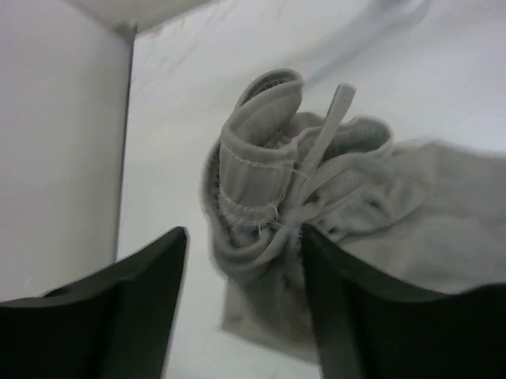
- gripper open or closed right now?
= The gripper is open, with a clear gap between its fingers.
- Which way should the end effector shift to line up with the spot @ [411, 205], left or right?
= right
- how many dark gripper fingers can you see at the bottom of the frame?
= Two dark fingers are visible, one on each side.
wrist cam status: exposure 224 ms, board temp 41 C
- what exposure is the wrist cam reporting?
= The wrist cam reports an exposure of 224 ms.
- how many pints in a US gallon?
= 8 pints
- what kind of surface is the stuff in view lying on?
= It's lying on a plain, pale, smooth-looking surface.
